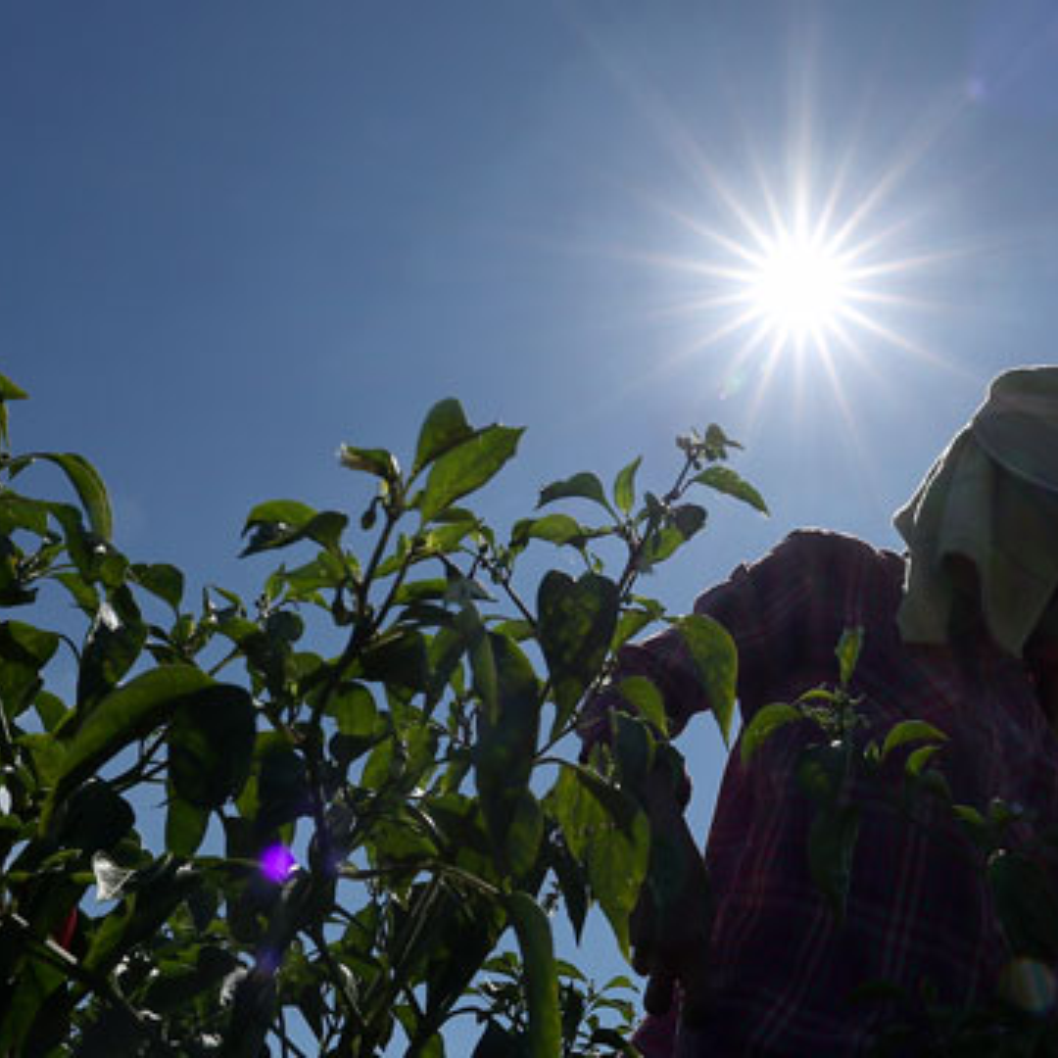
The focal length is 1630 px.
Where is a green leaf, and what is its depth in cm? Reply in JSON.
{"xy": [603, 839], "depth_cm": 101.1}
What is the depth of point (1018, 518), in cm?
172.0
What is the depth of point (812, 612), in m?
1.684
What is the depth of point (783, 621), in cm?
167.3
